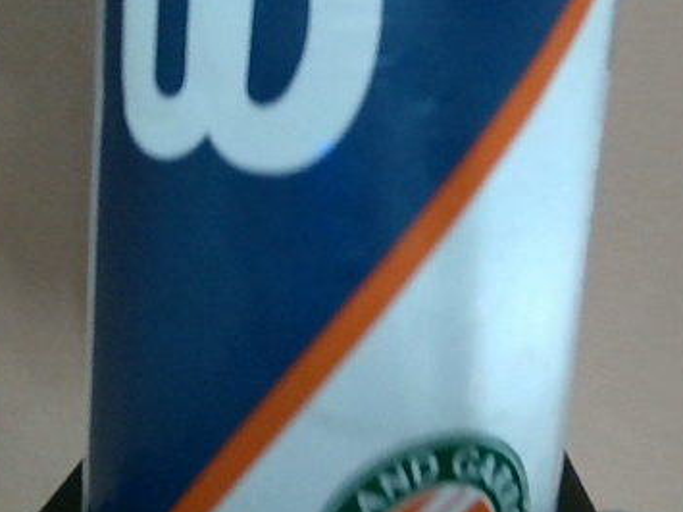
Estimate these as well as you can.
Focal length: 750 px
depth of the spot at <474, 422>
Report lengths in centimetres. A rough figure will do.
about 9 cm
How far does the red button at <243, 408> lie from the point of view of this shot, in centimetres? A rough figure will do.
The camera can't see the red button from here.
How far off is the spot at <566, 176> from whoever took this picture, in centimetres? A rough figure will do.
about 9 cm
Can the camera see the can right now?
yes
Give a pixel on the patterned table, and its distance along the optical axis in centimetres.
I don't see any patterned table in this image.
